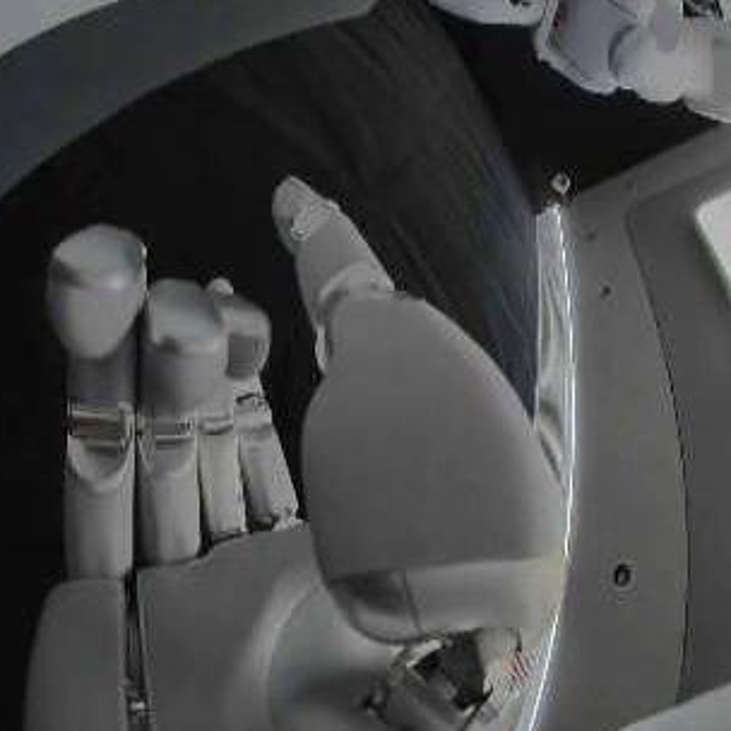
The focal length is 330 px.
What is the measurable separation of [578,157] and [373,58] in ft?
6.77

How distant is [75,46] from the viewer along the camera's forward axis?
0.12 m

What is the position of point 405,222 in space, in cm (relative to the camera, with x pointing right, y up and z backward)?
(14.8, 39.7, -109.9)

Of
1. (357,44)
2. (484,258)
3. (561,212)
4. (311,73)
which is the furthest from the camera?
(561,212)

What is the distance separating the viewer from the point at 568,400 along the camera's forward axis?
1611mm

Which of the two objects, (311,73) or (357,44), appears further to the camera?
(357,44)

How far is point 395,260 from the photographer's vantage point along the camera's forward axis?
1023 mm

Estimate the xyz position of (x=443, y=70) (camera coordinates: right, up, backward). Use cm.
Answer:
(56.5, 147.5, -173.1)

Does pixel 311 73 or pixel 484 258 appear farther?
pixel 484 258

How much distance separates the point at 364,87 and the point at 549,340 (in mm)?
1530

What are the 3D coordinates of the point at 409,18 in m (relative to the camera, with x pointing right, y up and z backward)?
(0.370, 1.738, -1.605)

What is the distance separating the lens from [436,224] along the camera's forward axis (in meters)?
1.25

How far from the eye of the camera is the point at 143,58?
19.4 centimetres

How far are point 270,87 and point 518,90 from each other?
2342 mm

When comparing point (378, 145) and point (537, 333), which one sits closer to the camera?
point (378, 145)

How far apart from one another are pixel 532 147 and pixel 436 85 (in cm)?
128.0

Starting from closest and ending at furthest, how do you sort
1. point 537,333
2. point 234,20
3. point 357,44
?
point 234,20 → point 357,44 → point 537,333

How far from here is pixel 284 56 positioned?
0.79 m

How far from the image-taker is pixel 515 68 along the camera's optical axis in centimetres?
202.1

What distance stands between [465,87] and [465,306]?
5.074 ft

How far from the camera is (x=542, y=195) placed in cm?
256.0

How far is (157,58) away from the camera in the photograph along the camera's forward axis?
211 millimetres

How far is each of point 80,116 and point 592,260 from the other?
263.4cm
